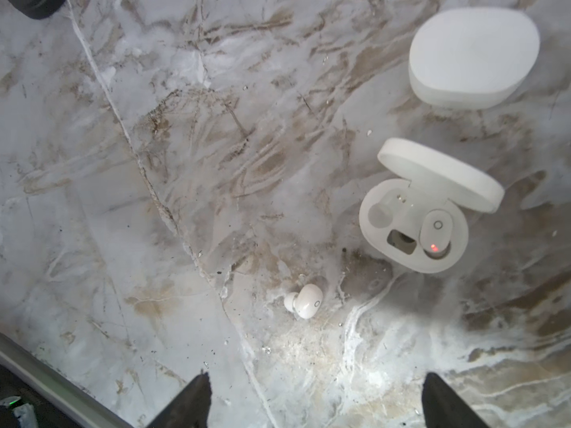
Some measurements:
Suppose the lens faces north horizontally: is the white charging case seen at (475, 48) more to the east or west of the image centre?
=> East.
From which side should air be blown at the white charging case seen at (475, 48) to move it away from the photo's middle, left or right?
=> Left.
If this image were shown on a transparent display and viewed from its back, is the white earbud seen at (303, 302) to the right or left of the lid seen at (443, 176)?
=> Right.
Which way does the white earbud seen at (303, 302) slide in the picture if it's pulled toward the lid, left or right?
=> Right.
